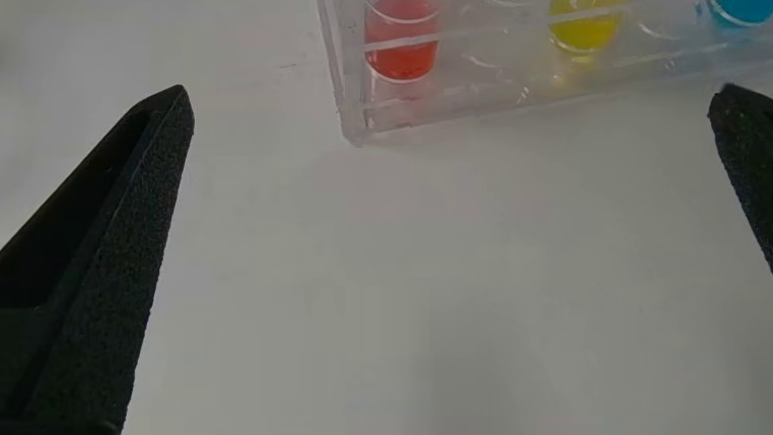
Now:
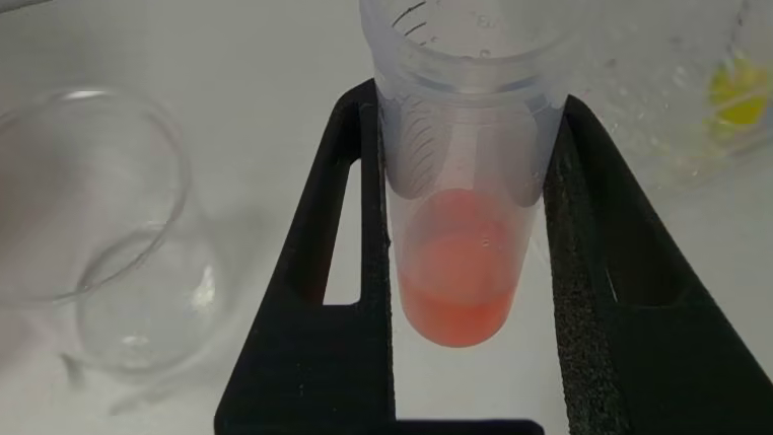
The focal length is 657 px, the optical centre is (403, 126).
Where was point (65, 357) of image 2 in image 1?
out of view
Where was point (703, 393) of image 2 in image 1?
on the gripper
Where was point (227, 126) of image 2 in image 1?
out of view
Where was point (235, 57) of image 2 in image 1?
out of view
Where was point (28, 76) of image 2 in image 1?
out of view
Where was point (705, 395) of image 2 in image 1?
on the gripper
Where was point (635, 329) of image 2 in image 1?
on the gripper
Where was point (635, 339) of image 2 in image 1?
on the gripper
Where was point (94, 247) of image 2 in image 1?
out of view
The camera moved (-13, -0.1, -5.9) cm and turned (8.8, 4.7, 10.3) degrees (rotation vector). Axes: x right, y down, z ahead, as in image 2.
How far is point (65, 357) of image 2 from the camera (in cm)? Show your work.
Match in image 1: out of view, so can't triangulate
Depth by eye ≈ 28.9 cm
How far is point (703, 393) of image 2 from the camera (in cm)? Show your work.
Match in image 1: it moves with the camera, so can't triangulate
Depth by eye ≈ 6.7 cm
